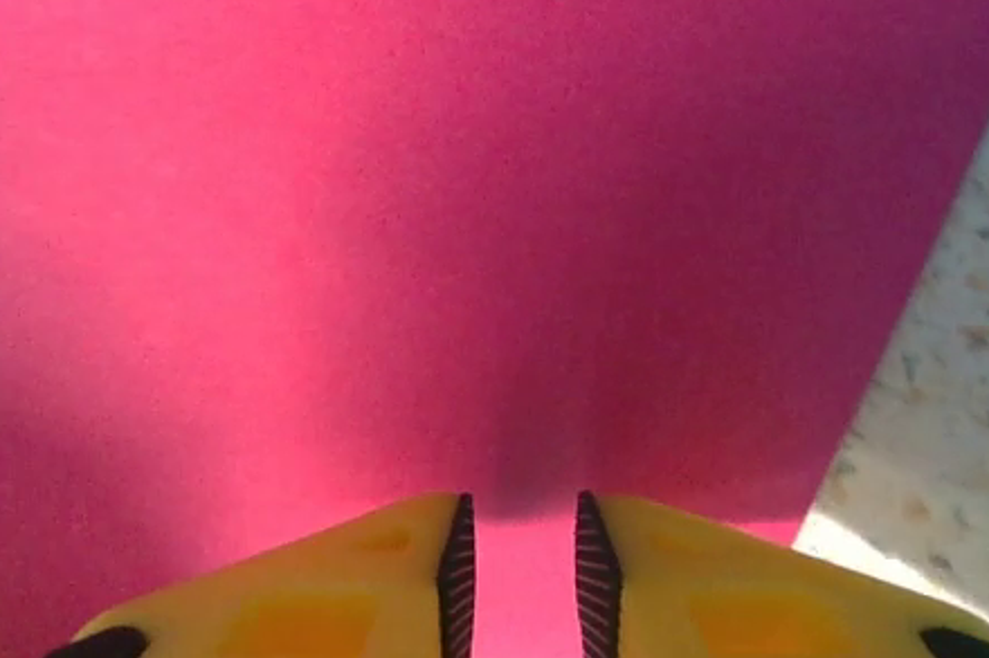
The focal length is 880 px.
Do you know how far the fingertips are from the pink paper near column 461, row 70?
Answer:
The distance separating the pink paper near column 461, row 70 from the fingertips is 49 millimeters.
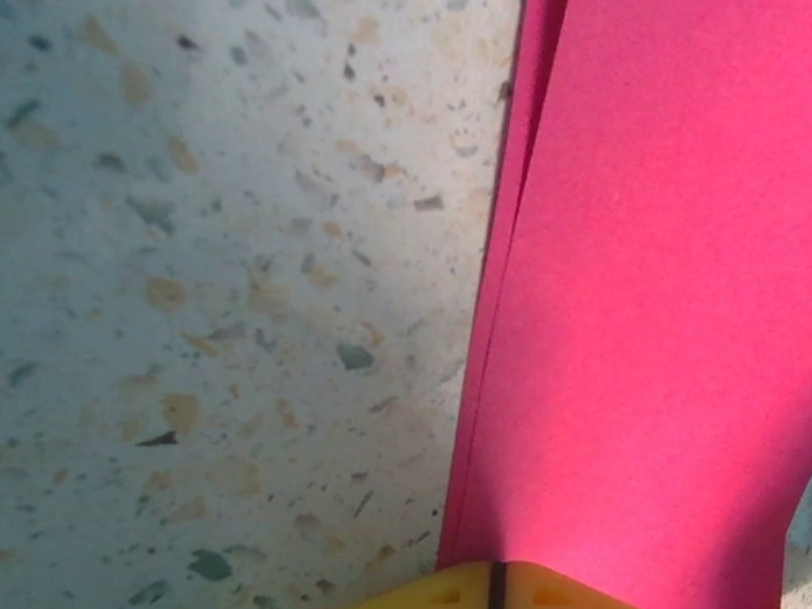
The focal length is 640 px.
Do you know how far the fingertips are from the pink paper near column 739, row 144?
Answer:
The distance separating the pink paper near column 739, row 144 from the fingertips is 73 millimeters.
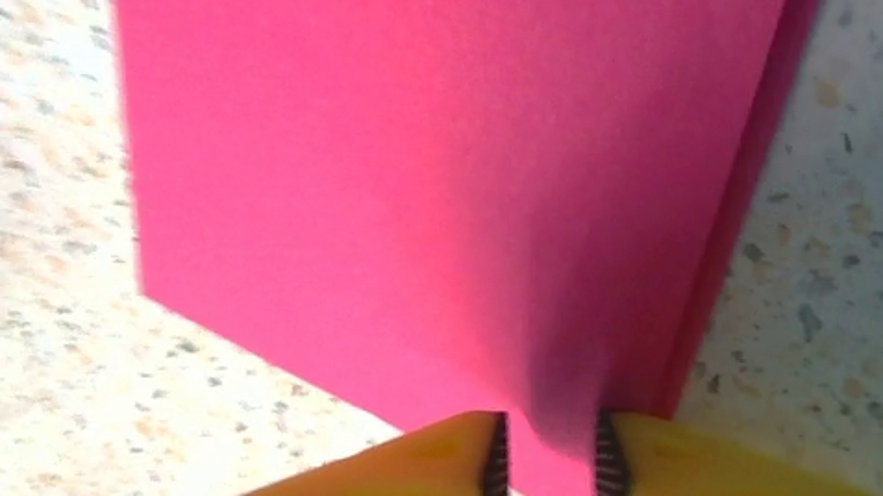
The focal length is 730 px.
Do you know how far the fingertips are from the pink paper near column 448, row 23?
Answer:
The distance separating the pink paper near column 448, row 23 from the fingertips is 55 millimeters.
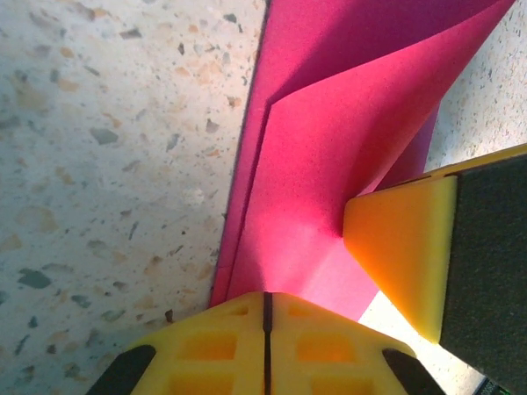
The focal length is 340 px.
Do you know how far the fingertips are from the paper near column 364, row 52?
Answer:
The distance separating the paper near column 364, row 52 from the fingertips is 76 millimeters.
